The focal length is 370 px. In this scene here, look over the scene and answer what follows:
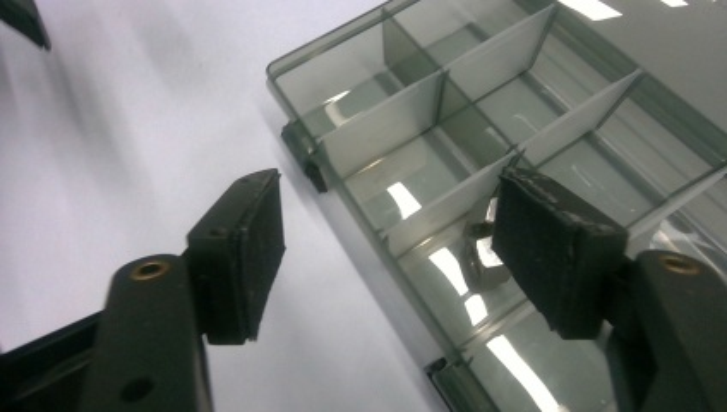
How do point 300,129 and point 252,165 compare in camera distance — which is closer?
point 300,129

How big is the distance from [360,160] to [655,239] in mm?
138

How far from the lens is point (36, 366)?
0.06 metres

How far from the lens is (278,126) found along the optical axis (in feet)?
0.68

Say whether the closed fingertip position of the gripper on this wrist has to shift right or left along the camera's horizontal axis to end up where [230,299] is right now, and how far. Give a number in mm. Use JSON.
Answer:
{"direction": "left", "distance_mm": 35}

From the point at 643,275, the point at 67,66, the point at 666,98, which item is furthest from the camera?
the point at 67,66

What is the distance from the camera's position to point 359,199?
18.6cm

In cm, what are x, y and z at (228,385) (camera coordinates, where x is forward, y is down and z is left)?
(15.9, 7.7, 5.7)

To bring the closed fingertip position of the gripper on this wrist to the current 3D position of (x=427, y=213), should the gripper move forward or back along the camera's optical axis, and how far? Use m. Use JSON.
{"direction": "forward", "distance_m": 0.029}

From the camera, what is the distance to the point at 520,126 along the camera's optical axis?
194 mm

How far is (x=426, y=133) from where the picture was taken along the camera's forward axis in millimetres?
196

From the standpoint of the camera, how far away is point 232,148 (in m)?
0.20

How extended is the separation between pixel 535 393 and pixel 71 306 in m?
0.21

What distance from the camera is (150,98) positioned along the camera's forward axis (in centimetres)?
22.4

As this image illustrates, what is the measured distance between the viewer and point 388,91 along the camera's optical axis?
0.684 feet

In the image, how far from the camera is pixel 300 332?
0.17m

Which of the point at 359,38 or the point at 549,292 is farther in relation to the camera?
the point at 359,38

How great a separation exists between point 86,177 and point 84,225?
0.03m

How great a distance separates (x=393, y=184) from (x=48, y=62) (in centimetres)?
24.3

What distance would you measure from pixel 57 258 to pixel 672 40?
0.35 m

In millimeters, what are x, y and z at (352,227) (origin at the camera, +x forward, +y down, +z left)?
(181, 11, 5)

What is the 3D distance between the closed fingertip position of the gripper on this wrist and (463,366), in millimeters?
50

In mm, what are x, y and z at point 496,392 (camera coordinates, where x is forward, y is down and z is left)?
(150, 75, -54)

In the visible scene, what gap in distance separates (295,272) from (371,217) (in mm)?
44

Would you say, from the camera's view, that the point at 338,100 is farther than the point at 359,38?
Yes

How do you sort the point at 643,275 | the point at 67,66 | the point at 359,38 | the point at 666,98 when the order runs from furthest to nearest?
1. the point at 67,66
2. the point at 359,38
3. the point at 666,98
4. the point at 643,275

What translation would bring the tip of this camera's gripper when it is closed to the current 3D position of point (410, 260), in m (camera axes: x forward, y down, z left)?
(0.060, 0.019, -0.013)
